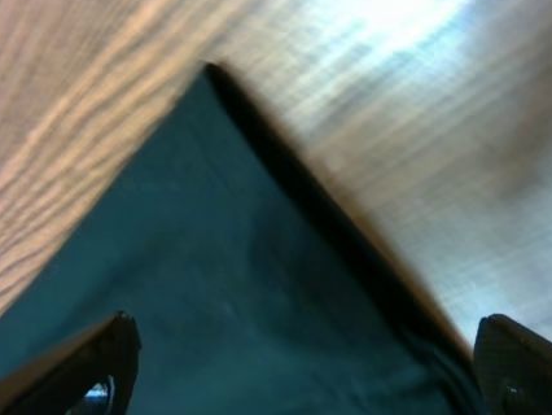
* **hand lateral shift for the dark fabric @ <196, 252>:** left 0.047 m
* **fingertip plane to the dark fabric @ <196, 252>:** 0.079 m
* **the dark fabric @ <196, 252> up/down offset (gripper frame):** down 0.031 m
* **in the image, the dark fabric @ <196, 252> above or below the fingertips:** above
